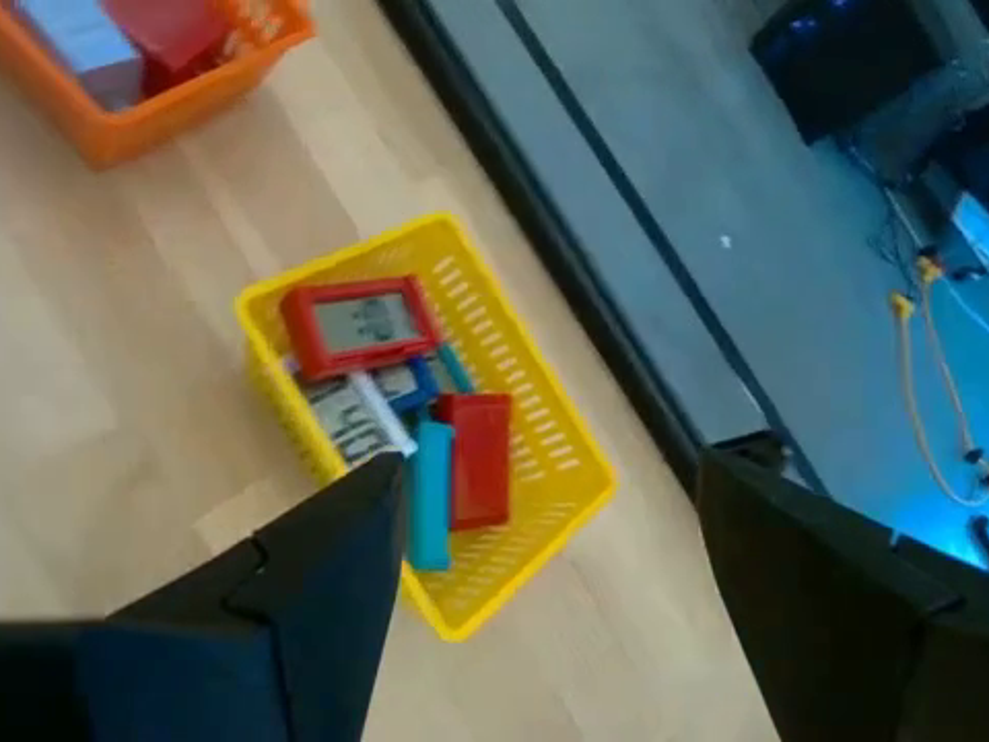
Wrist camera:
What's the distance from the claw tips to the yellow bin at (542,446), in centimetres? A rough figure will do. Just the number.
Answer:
22
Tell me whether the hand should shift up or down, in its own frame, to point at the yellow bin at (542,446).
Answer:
down
